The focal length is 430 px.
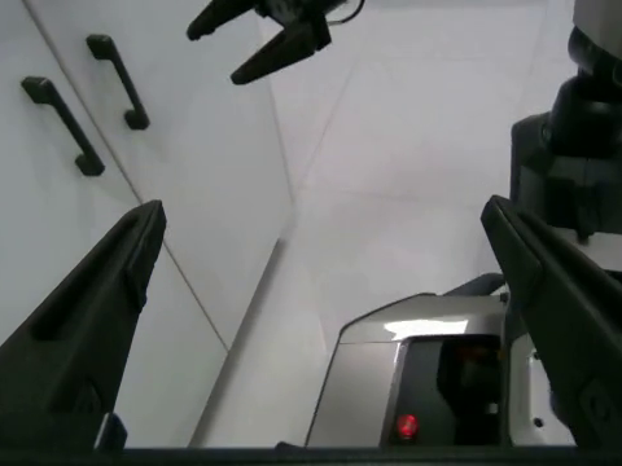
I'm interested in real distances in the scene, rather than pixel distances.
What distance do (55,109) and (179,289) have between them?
0.30m

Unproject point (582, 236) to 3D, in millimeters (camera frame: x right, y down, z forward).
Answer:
(269, 3, 426)

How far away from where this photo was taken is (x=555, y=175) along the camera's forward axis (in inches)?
18.97

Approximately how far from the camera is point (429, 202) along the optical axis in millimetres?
1096

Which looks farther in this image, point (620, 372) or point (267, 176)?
point (267, 176)

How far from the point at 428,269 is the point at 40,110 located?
32.05 inches

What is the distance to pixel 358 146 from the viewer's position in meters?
1.27

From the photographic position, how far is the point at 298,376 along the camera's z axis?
86.2 cm

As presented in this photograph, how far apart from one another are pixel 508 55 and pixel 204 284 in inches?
51.56

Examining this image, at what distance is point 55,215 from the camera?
0.39 meters

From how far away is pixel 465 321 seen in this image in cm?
63.5

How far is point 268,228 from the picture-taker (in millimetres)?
890

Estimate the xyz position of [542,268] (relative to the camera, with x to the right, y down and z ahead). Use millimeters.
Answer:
(57, 9, 105)

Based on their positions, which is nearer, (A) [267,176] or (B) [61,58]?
(B) [61,58]

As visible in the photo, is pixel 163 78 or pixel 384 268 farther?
pixel 384 268

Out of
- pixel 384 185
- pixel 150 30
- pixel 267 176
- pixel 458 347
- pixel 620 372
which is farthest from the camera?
pixel 384 185

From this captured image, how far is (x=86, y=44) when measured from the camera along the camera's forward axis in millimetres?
405

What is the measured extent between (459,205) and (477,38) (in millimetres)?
798

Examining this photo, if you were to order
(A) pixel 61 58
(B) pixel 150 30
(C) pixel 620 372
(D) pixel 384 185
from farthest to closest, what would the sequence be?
(D) pixel 384 185 → (B) pixel 150 30 → (A) pixel 61 58 → (C) pixel 620 372

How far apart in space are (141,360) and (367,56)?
4.563 feet

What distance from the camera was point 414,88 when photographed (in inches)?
55.13

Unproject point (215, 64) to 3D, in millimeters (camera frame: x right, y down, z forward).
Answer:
(-143, -252, 624)

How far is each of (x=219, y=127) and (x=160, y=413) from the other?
433 millimetres
